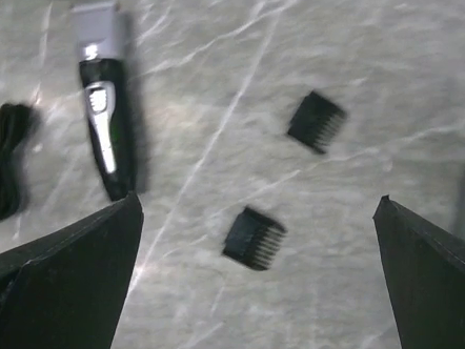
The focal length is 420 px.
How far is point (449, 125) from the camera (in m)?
0.392
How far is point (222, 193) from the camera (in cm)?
38.8
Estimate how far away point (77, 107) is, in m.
0.388
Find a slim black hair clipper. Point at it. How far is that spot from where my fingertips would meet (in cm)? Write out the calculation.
Where the fingertips would meet: at (256, 208), depth ≈ 14.9 cm
Slim black hair clipper: at (100, 21), depth ≈ 35.9 cm
Forward = object depth - fingertip depth = 35.9 - 14.9 = 21.0 cm
Right of the fingertips ≈ -14.3 cm
Down from the fingertips ≈ -13.6 cm
Distance = √(forward² + right² + down²) = √(21.0² + (-14.3)² + (-13.6)²) = 28.8 cm
